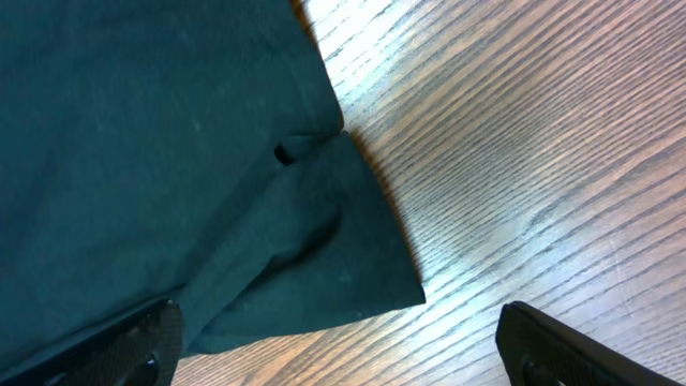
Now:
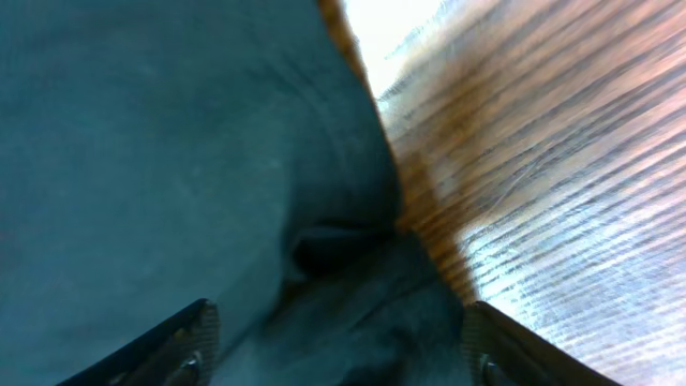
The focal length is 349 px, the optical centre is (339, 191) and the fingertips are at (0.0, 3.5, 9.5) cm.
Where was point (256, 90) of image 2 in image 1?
[253, 52]
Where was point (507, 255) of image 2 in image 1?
[405, 156]
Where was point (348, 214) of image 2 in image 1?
[306, 130]
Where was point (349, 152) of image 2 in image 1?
[308, 93]
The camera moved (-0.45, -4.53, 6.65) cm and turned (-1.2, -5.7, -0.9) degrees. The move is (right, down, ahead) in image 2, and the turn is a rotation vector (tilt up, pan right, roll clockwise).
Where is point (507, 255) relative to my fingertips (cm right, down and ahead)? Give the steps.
Match in image 1: (405, 156)
Lens distortion: small
Corrected for the turn = (405, 156) rotated by (1.2, 5.7, 0.9) degrees = (443, 149)
Shift in y = 149 - 255 = -106 px
Pixels from centre = 149 - 191 = -42 px
Depth = (focal length · move down - pixels from centre · move ahead) / shift = (349 · (-4.53) - (-42) · 6.65) / (-106) = (-1580.97 - (-279.3)) / (-106) = -1301.67 / (-106) = 12.3 cm
Right of the camera = (x - centre x) · depth / focal length = (507 - 339) · 12.3 / 349 = 5.9 cm
Down from the camera = (y - centre y) · depth / focal length = (255 - 191) · 12.3 / 349 = 2.3 cm
From the fingertips = (right, down, depth) - fingertips = (5.9, 2.3, 12.3) - (0.0, 3.5, 9.5) = (5.9, -1.2, 2.8) cm
Would closing now pinch that exact spot? no
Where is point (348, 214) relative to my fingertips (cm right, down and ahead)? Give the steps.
Match in image 1: (306, 130)
Lens distortion: small
Corrected for the turn = (306, 130) rotated by (1.2, 5.7, 0.9) degrees = (342, 122)
Shift in y = 122 - 214 = -92 px
Pixels from centre = 122 - 191 = -69 px
Depth = (focal length · move down - pixels from centre · move ahead) / shift = (349 · (-4.53) - (-69) · 6.65) / (-92) = (-1580.97 - (-458.85)) / (-92) = -1122.12 / (-92) = 12.2 cm
Right of the camera = (x - centre x) · depth / focal length = (348 - 339) · 12.2 / 349 = 0.3 cm
Down from the camera = (y - centre y) · depth / focal length = (214 - 191) · 12.2 / 349 = 0.8 cm
From the fingertips = (right, down, depth) - fingertips = (0.3, 0.8, 12.2) - (0.0, 3.5, 9.5) = (0.3, -2.7, 2.7) cm
Would closing now pinch that exact spot? no
